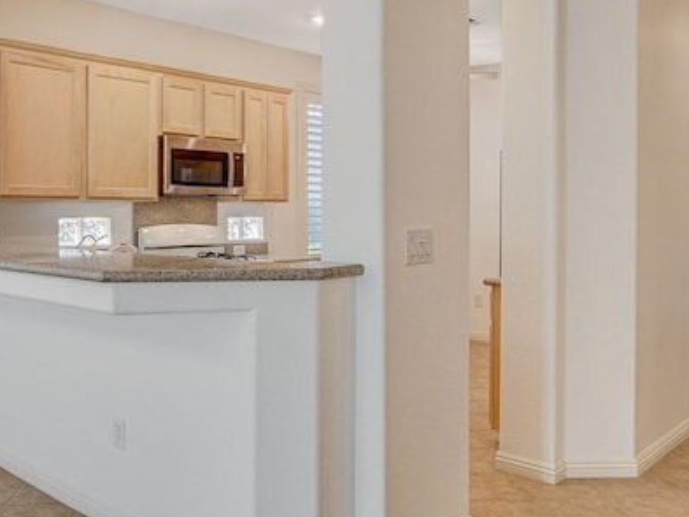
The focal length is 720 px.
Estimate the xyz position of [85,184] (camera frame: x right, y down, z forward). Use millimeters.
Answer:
(-1638, -464, 4435)

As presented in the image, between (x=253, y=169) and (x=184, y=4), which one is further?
(x=253, y=169)

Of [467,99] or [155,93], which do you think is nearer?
[467,99]

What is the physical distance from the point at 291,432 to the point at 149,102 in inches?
129

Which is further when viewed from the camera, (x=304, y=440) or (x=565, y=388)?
(x=565, y=388)

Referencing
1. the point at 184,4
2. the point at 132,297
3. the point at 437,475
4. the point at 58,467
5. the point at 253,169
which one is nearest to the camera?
the point at 132,297

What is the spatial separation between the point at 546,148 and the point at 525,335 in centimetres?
83

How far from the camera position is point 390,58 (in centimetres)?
221

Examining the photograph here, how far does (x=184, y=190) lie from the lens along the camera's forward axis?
496 centimetres

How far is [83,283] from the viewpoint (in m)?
2.15

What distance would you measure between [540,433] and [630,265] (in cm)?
83

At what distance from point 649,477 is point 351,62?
233cm

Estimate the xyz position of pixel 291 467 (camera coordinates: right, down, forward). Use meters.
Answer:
(-0.16, 0.63, 2.21)

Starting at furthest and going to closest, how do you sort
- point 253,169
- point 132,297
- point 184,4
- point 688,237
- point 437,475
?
point 253,169 → point 184,4 → point 688,237 → point 437,475 → point 132,297

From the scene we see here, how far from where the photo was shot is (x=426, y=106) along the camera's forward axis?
2379 millimetres

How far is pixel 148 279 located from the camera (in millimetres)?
2035

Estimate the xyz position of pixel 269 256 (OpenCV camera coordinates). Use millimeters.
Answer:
(-610, -18, 5770)

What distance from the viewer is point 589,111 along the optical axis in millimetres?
3213

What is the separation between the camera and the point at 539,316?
3211 mm

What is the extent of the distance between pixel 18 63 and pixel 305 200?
9.18 ft

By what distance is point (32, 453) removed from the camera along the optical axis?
3149mm

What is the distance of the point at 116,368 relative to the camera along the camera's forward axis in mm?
2664

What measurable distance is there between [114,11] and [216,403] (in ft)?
11.0
